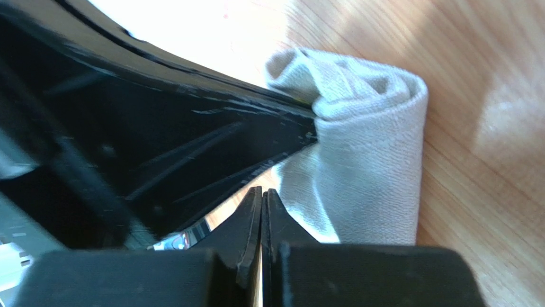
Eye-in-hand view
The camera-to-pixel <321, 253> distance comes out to 33 mm.
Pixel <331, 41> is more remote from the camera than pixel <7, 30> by 61 mm.
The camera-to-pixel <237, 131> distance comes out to 111 mm.
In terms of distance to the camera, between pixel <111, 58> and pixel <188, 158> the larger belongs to pixel <188, 158>.
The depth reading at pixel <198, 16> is 250 mm.
